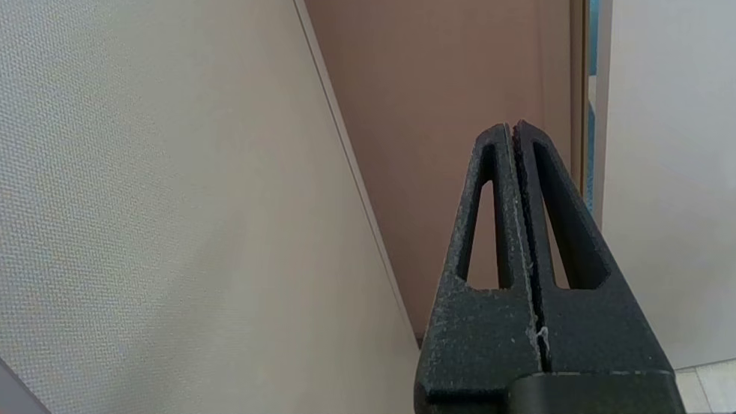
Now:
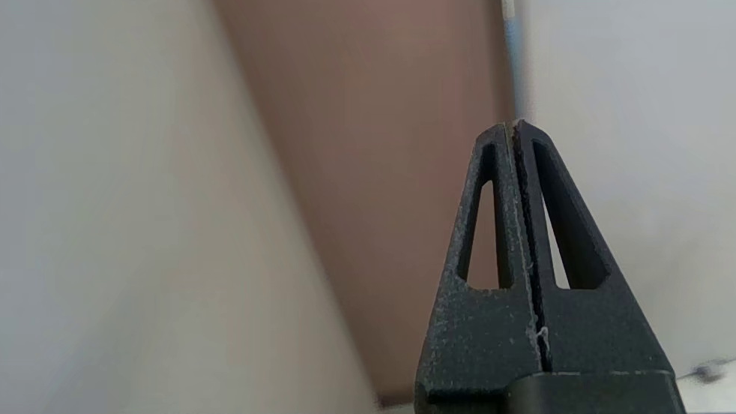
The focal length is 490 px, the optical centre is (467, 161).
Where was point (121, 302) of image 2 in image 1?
[117, 142]
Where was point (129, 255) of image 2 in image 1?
[132, 94]
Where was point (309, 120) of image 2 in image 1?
[360, 32]
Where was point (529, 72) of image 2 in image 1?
out of view
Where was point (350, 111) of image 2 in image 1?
[404, 24]
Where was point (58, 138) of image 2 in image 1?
out of view
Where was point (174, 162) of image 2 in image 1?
[198, 17]
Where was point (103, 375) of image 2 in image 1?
[88, 216]
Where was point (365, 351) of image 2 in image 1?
[405, 292]
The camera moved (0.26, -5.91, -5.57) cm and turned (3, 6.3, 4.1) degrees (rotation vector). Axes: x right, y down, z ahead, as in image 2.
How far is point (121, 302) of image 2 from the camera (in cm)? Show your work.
Match in image 1: (117, 142)
Lens distortion: small
With the camera's turn undone = (117, 142) rotated by (-3, -6.3, -4.1) degrees = (28, 197)
Parallax in y = 197 - 302 = -105 px
Pixels from centre = 197 - 161 = 36 px
Depth = (focal length × move down - pixels from centre × move ahead) / parallax = (490 × (-5.91) - 36 × (-5.57)) / (-105) = (-2895.9 - (-200.52)) / (-105) = -2695.38 / (-105) = 25.7 cm
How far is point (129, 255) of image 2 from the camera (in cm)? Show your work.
Match in image 1: (132, 94)
Lens distortion: small
With the camera's turn undone = (132, 94) rotated by (-3, -6.3, -4.1) degrees = (45, 143)
Parallax in y = 143 - 255 = -112 px
Pixels from centre = 143 - 161 = -18 px
Depth = (focal length × move down - pixels from centre × move ahead) / parallax = (490 × (-5.91) - (-18) × (-5.57)) / (-112) = (-2895.9 - 100.26) / (-112) = -2996.16 / (-112) = 26.8 cm
